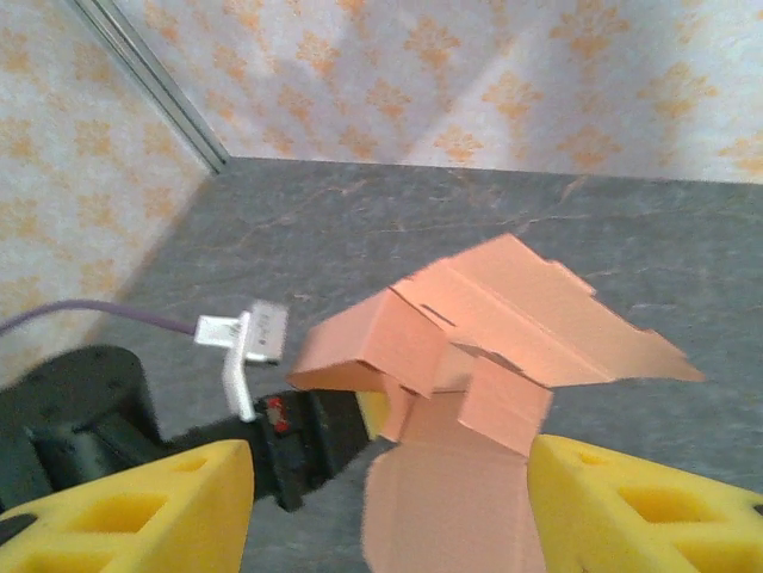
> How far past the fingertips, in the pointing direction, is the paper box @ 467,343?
12.6 centimetres.
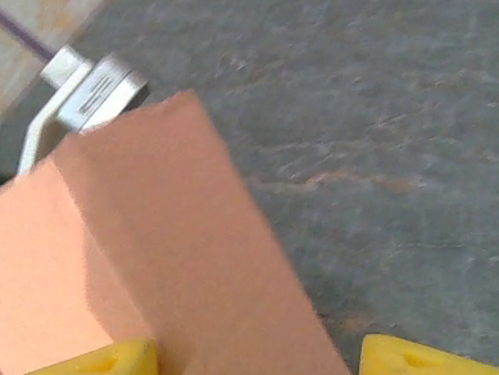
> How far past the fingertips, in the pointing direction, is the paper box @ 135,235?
1.2 centimetres.
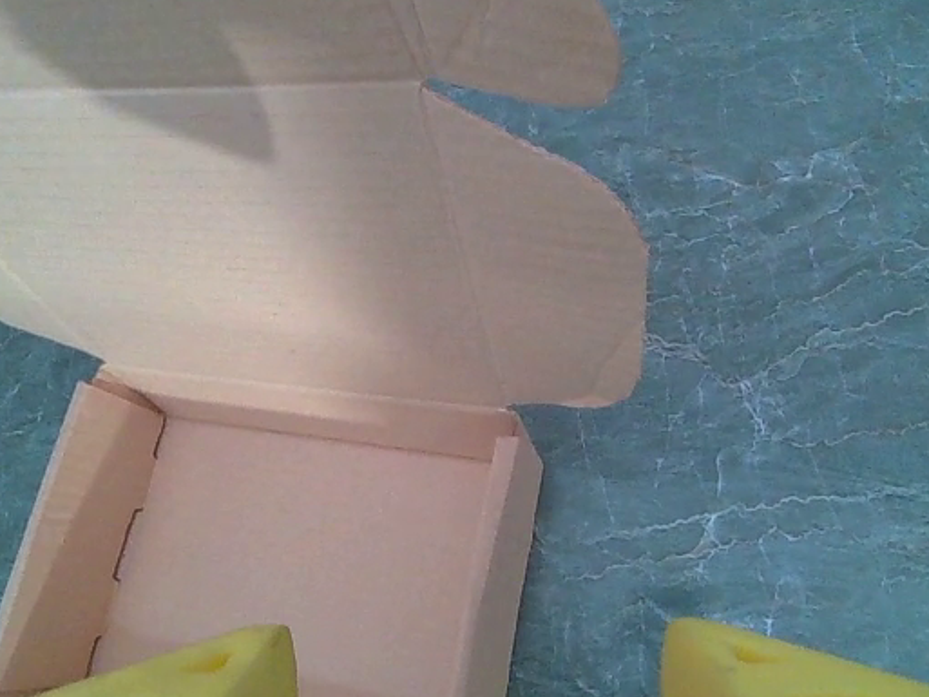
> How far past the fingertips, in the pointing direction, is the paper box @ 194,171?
7.5 centimetres.
